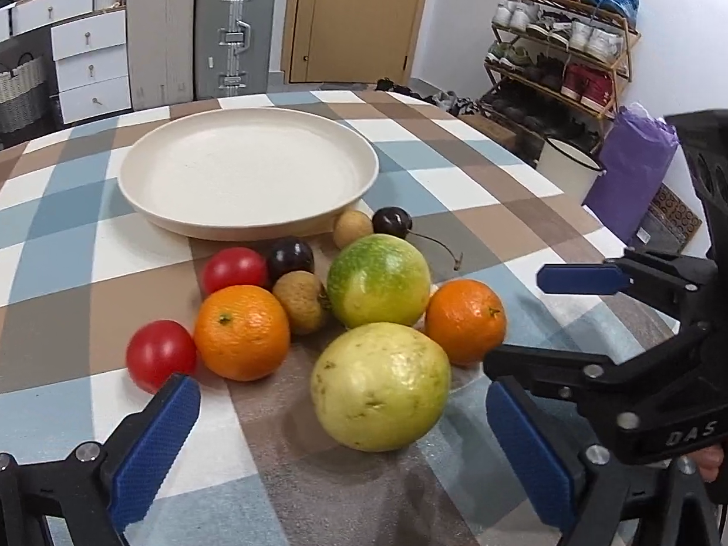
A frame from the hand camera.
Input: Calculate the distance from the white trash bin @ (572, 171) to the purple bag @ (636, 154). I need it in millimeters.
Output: 284
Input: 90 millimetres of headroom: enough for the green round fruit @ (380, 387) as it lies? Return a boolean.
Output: True
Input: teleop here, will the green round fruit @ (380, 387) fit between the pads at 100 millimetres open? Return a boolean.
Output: True
